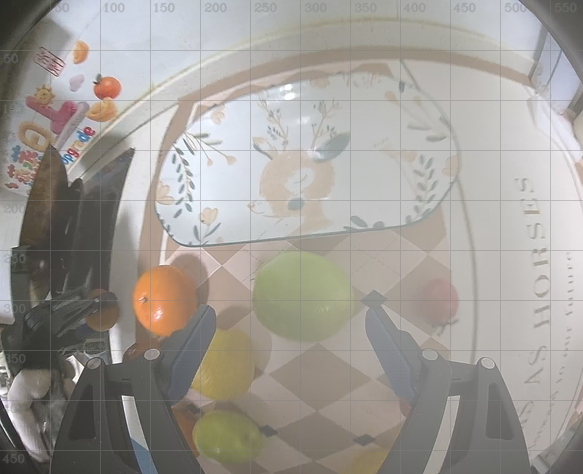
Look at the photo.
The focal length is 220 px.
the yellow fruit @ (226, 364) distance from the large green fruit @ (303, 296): 7cm
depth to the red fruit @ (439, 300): 12cm
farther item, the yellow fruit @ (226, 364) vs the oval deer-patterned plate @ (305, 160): the oval deer-patterned plate
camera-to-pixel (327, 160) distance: 17cm
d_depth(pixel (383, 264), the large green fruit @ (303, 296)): 3cm
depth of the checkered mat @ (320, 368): 15cm
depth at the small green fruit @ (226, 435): 12cm
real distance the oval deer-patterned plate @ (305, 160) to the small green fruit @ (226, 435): 23cm
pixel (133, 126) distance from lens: 31cm
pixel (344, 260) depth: 16cm
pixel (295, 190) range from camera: 17cm
